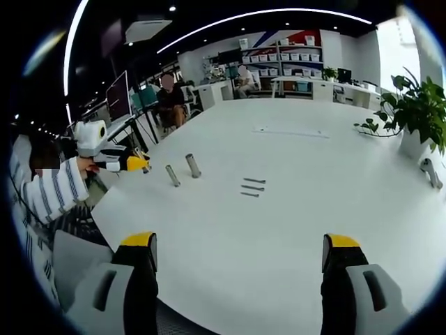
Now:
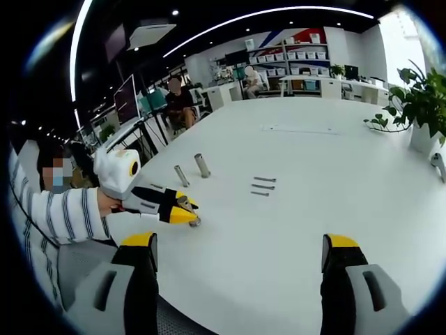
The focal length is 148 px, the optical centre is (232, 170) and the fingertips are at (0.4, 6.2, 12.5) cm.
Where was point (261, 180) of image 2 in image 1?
[251, 181]
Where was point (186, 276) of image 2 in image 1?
[181, 275]
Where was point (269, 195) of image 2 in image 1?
[259, 196]
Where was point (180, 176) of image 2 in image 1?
[171, 175]
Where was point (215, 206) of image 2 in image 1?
[207, 206]
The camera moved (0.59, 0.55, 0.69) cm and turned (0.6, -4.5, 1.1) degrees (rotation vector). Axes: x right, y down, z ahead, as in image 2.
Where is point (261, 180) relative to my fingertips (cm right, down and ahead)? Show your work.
Match in image 1: (251, 181)
Lens distortion: small
Corrected for the turn = (251, 181) rotated by (-0.6, 4.5, -1.1) degrees = (263, 182)
Parallax in x = 263 − 261 = 2 px, too small to triangulate
Depth by eye ≈ 32.3 cm
Right of the camera = (x − centre x) × depth / focal length = (261 − 232) × 32.3 / 148 = 6.3 cm
Down from the camera = (y − centre y) × depth / focal length = (180 − 170) × 32.3 / 148 = 2.2 cm
From the fingertips = (right, down, depth) − fingertips = (6.3, 2.2, 32.3) − (0.4, 6.2, 12.5) = (5.9, -4.0, 19.8) cm
Between the fingers? no
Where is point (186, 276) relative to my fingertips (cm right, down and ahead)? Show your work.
Match in image 1: (181, 275)
Lens distortion: too large to triangulate
Depth by eye ≈ 18.4 cm
Right of the camera ≈ -7.5 cm
Down from the camera ≈ 17.1 cm
From the fingertips = (right, down, depth) − fingertips = (-7.5, 17.1, 18.4) − (0.4, 6.2, 12.5) = (-7.9, 10.9, 5.9) cm
Between the fingers? no
